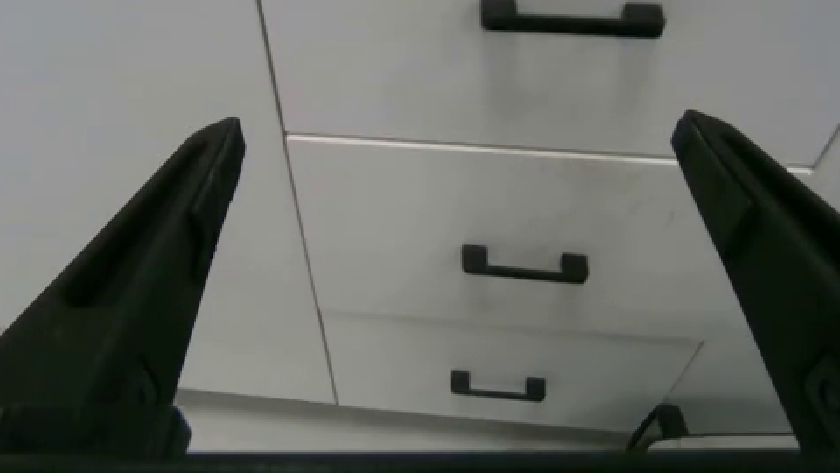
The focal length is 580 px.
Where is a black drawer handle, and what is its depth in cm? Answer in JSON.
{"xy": [639, 23], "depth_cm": 31.3}
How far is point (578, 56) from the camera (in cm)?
34.9
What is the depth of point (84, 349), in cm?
7.2
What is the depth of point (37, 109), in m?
0.413
